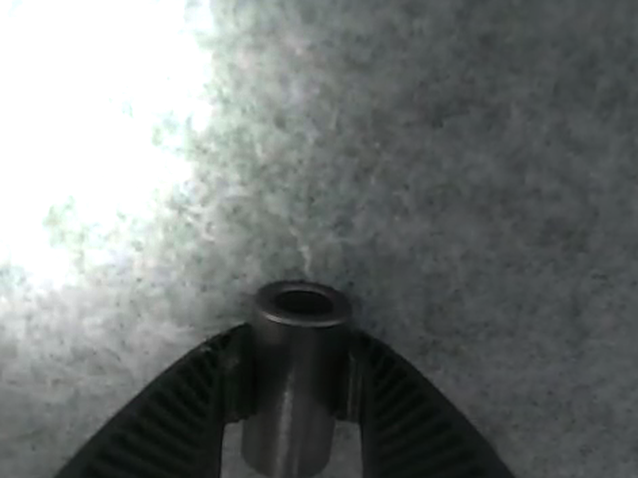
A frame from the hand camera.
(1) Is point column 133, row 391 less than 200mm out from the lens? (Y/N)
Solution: Y
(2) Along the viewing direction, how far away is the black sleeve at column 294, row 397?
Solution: Maybe 112mm.
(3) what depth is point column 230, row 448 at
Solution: About 135mm.
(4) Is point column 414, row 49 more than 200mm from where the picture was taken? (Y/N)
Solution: N
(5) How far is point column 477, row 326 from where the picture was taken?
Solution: 124mm from the camera.
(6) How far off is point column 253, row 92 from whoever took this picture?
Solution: That's 112mm.
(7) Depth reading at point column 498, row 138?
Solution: It's roughly 112mm from the lens.
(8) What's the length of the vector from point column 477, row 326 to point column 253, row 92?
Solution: Close to 64mm.
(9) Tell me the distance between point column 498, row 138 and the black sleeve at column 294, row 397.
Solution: 61mm or so.
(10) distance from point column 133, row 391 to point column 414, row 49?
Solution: About 91mm, straight-line.
